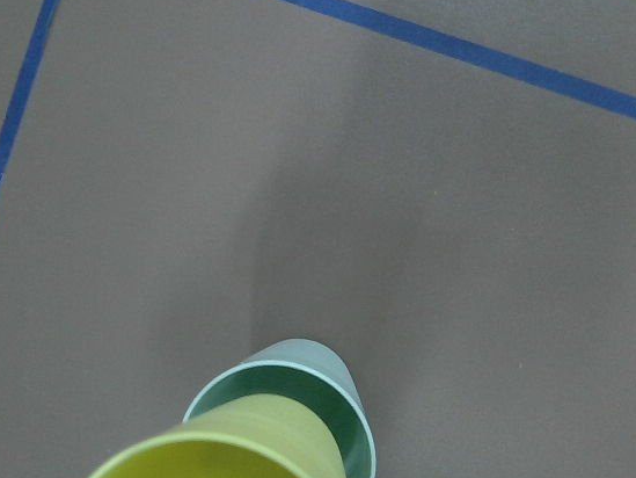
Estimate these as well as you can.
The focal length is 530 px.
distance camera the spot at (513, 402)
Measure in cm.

28 cm

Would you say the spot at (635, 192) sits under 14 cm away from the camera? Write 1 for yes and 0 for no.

0

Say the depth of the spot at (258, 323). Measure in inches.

11 in

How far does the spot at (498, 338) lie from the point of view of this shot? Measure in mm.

278 mm

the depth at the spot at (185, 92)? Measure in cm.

29 cm

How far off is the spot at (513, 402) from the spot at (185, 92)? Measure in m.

0.24 m

